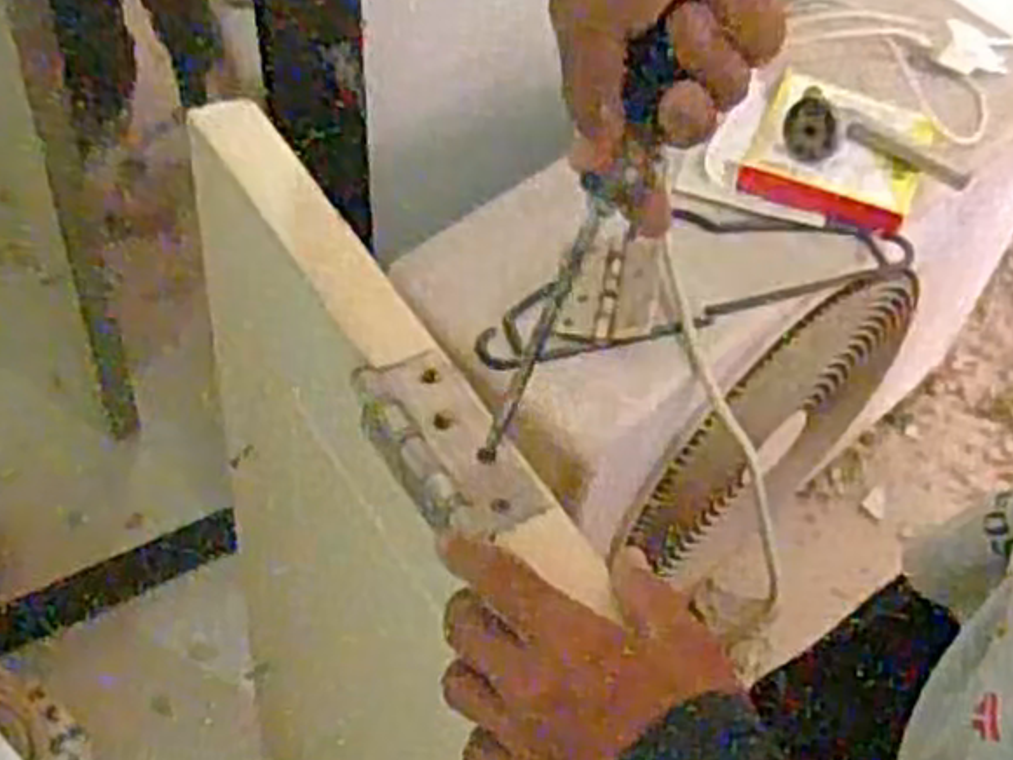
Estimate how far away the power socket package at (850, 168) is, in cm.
104.6
